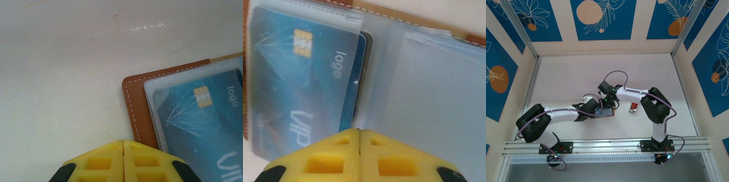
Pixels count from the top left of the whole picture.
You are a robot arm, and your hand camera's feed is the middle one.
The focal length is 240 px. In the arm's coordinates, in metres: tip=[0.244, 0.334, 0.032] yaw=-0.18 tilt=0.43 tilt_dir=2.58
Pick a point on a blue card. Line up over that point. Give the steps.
Blue card: at (310, 74)
Where the gripper would land: (374, 120)
Offset right in the image ≈ -0.025 m
Offset up in the image ≈ 0.023 m
Image right, in the arm's axes = (cos(yaw), sin(yaw)) = (cos(-0.18), sin(-0.18)) = (0.984, -0.179)
Image up, in the arm's axes = (-sin(yaw), cos(yaw)) = (0.179, 0.984)
Move = offset right × image right + offset up × image up = -0.025 × (0.984, -0.179) + 0.023 × (0.179, 0.984) = (-0.020, 0.027) m
Target = tip + move = (0.244, 0.334) + (-0.020, 0.027) = (0.224, 0.361) m
Distance to move = √((-0.020)² + 0.027²) = 0.034 m
Lined up before the move (within 0.02 m)? 0.034 ≥ 0.02, so no
